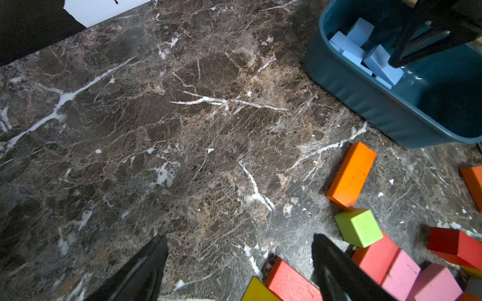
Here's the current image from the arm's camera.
Operator: What is the distance between the low blue block at (362,28) and the red block at (287,283), measured point to point? A rough figure will do.
Robot: 0.36m.
Operator: Please work out how wide the low blue block at (362,28) is. A rough figure will do.
Robot: 0.03m.
Operator: I want to know how far the red block at (287,283) is from the camera. A rough figure will do.
Robot: 0.18m.
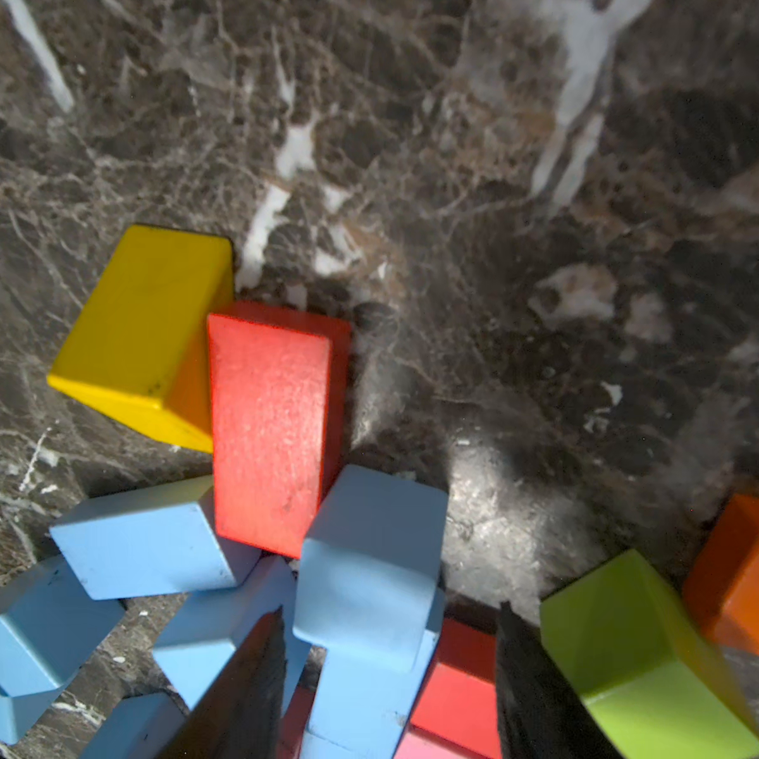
Operator: What is the distance between the red block at (279,351) and the light blue block at (372,549), measured point to point? A rough figure will do.
Robot: 0.04m.
Operator: Please work out how wide the light blue block at (372,549) is. A rough figure will do.
Robot: 0.03m.
Operator: I want to know how far the green cube is from the camera. A rough figure will do.
Robot: 0.08m.
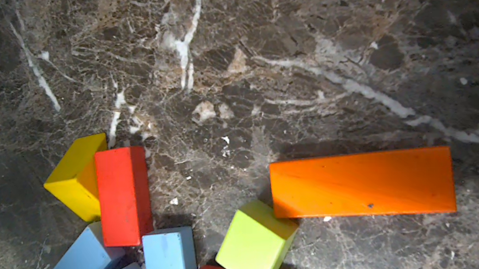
Operator: What is the distance between the blue block at (170,268) and the red slab at (119,165), measured point to point? A rough figure will do.
Robot: 0.07m.
Operator: Please work out how wide the red slab at (119,165) is. A rough figure will do.
Robot: 0.03m.
Operator: I want to know how far the green block at (257,240) is from the camera. A rough figure will do.
Robot: 0.16m.
